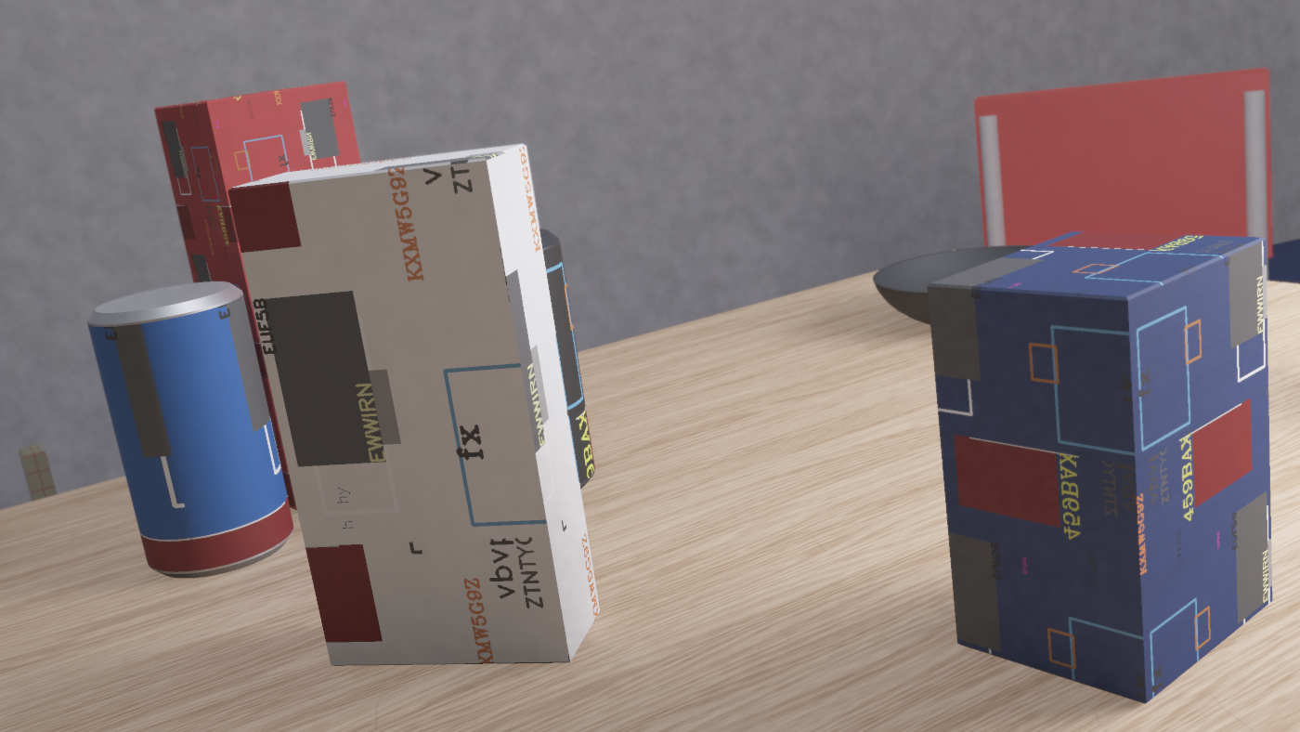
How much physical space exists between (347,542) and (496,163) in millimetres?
145

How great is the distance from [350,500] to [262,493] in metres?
0.15

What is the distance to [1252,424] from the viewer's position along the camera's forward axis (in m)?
0.40

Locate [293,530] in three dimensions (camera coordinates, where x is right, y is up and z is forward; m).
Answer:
(-0.170, -0.079, 0.623)

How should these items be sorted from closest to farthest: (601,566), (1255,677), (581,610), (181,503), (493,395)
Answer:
(1255,677)
(493,395)
(581,610)
(601,566)
(181,503)

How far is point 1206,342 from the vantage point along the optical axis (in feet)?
1.24

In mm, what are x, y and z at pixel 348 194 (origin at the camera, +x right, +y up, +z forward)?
(-97, 55, 423)

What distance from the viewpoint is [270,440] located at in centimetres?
59.5

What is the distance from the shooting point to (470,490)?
44.2cm

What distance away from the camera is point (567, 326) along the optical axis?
608mm

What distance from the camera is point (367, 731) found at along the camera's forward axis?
426 mm

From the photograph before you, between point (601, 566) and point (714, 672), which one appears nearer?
point (714, 672)

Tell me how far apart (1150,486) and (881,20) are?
12.327 ft

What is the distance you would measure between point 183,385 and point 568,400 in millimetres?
169

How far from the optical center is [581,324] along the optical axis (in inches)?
149.83

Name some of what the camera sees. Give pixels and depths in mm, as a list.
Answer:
- can [192, 427]: 561 mm

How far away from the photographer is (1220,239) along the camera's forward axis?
0.40 meters

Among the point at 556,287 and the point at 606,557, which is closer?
the point at 606,557
